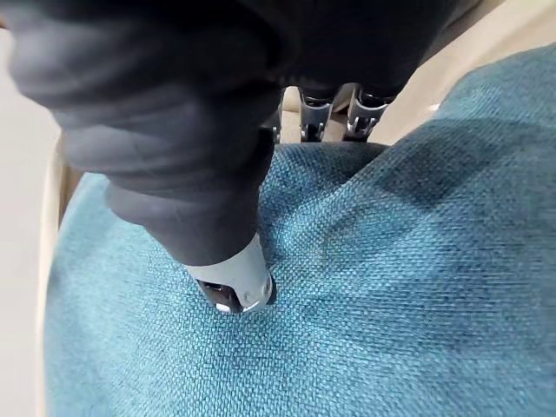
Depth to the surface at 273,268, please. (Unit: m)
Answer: 0.115
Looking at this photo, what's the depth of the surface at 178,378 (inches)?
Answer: 4.6
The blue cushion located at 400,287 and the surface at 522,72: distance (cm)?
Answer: 11.4
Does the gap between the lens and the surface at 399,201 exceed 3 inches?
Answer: yes
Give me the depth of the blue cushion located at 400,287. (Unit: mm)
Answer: 104
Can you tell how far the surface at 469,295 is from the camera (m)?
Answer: 0.101
